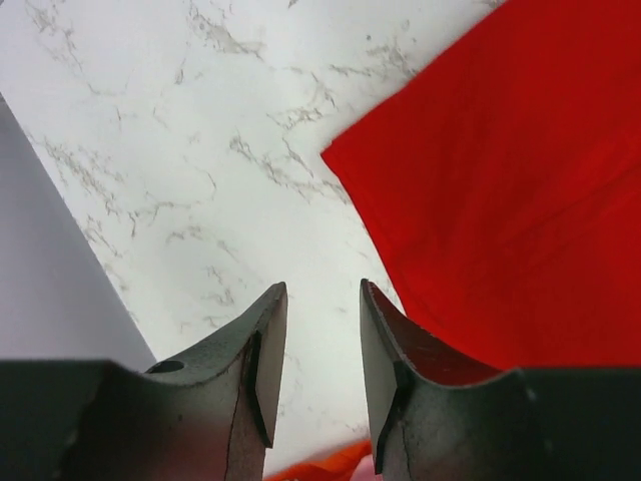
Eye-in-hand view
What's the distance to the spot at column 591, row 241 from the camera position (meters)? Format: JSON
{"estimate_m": 0.250}
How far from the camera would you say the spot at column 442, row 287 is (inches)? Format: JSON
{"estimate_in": 11.3}
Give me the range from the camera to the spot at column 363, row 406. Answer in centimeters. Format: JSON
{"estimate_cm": 32.8}
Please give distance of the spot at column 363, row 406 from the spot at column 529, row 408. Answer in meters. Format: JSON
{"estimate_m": 0.321}
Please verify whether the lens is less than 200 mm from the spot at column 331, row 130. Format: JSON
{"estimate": false}
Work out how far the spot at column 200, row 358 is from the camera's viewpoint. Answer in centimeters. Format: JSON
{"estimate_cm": 7.8}
